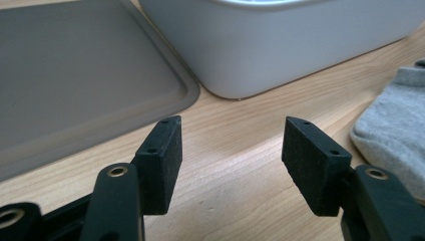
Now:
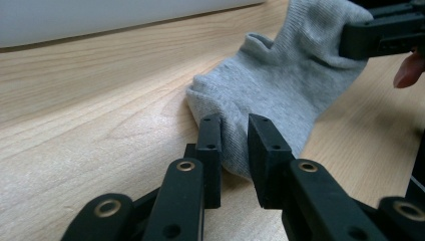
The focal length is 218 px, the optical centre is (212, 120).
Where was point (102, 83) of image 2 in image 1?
[301, 117]
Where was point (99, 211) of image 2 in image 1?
on the gripper
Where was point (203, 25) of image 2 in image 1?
[355, 67]
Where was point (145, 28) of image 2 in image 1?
[314, 75]
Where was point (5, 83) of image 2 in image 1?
[252, 118]
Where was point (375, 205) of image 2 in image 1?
out of view
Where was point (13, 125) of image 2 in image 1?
[265, 143]
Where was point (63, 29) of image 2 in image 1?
[275, 82]
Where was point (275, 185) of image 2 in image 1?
on the gripper
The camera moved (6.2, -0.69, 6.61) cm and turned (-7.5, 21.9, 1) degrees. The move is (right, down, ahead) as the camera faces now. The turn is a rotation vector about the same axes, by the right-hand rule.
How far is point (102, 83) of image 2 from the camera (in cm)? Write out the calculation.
In image 1: (301, 117)
Lens distortion: small
With the camera's turn undone = (301, 117) rotated by (7.5, -21.9, -1) degrees = (213, 88)
Parallax in x = 213 - 102 = 111 px
Pixels from centre = 213 - 212 = 1 px
Depth = (focal length · move right - pixels from centre · move ahead) / parallax = (218 · 6.2 - 1 · 6.61) / 111 = (1351.6 - 6.61) / 111 = 1344.99 / 111 = 12.1 cm
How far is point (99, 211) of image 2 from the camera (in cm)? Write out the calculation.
In image 1: it moves with the camera, so can't triangulate
Estimated depth ≈ 5.4 cm
